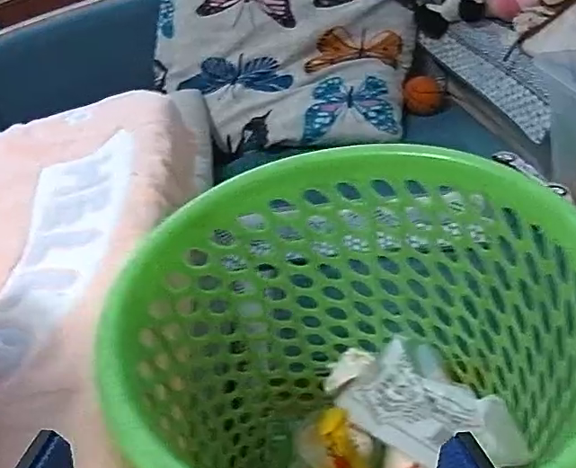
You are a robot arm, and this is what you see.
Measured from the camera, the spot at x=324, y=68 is 114.2 centimetres away.
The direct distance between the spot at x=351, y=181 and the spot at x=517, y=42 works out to 71.1 centimetres.
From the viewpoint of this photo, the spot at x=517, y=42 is 89.1 centimetres away.
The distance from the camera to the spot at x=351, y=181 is 36.9 centimetres.
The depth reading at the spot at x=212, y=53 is 116.3 centimetres.
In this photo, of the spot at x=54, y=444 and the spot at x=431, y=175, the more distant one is the spot at x=431, y=175.
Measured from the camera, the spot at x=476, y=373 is 39.4 centimetres away.
